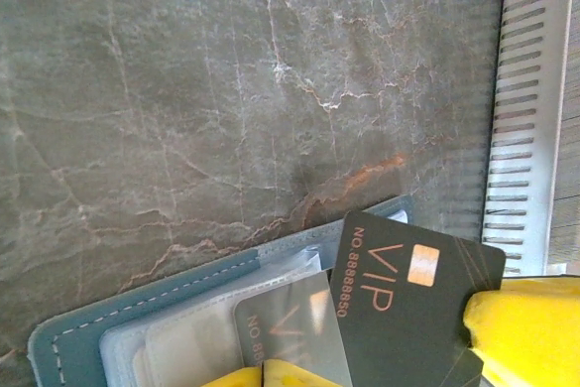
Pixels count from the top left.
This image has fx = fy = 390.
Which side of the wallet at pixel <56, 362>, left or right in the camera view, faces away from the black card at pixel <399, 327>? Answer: left
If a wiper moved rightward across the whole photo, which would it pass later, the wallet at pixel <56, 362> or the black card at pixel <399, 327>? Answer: the black card
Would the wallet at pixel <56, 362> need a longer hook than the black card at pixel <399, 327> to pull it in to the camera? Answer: no
